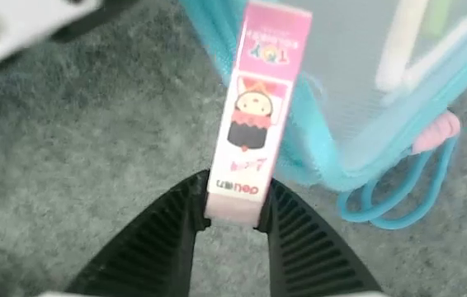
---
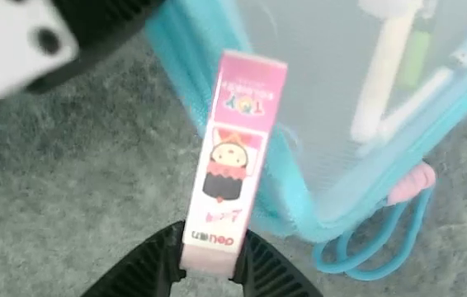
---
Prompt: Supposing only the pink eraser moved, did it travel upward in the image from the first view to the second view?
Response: no

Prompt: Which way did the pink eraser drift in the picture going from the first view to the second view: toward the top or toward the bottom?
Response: toward the bottom

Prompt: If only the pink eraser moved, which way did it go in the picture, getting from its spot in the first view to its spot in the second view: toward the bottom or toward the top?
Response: toward the bottom

